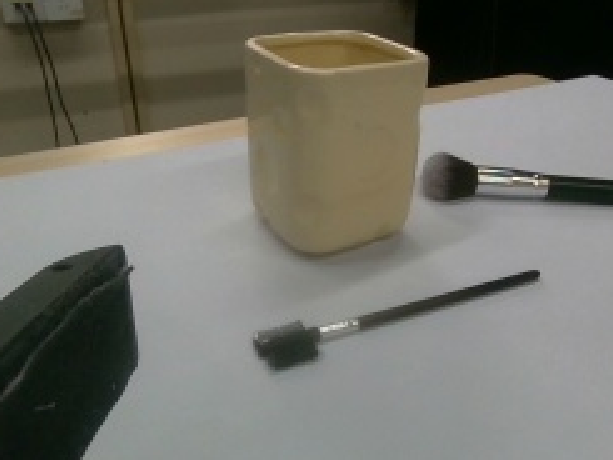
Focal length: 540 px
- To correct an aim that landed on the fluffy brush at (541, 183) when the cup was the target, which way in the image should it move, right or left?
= left
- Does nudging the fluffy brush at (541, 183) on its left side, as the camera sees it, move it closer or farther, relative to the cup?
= farther
